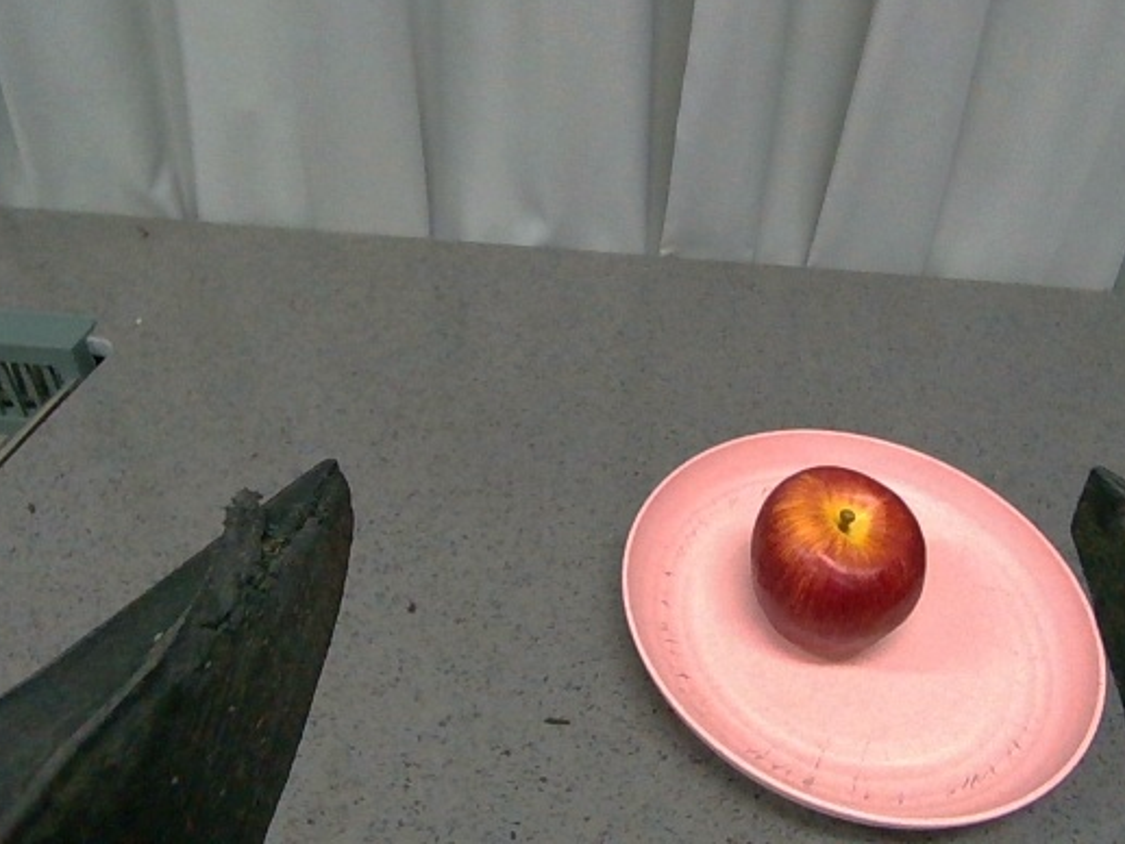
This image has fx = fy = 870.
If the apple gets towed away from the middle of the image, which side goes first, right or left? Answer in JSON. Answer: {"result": "right"}
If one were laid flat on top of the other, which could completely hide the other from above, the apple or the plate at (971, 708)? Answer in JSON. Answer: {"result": "the plate"}
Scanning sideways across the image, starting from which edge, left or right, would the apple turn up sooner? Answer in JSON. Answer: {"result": "right"}
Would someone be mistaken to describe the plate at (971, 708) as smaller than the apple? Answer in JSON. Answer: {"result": "yes"}
